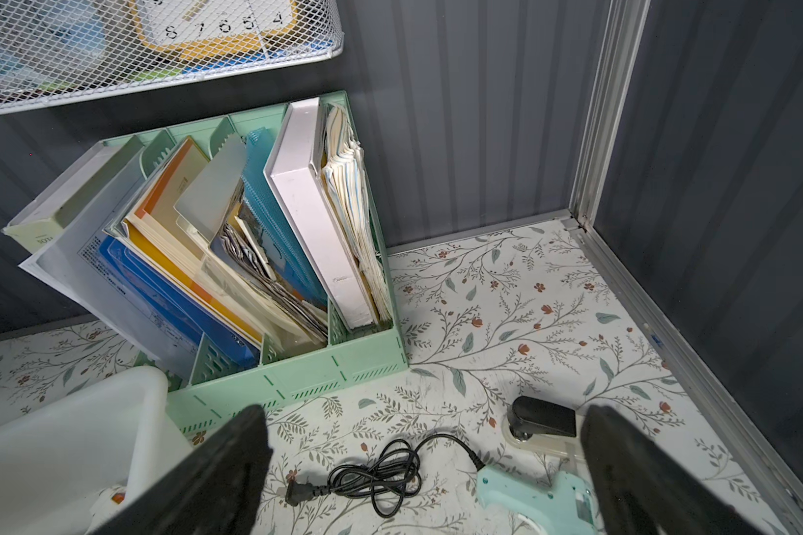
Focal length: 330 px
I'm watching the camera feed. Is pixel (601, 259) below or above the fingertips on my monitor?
above

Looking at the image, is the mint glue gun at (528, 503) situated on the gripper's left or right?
right

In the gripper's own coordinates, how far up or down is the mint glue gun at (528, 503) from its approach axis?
down: 27.5 centimeters

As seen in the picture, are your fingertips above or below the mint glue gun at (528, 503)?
above

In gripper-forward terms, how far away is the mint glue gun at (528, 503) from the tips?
11.7 centimeters

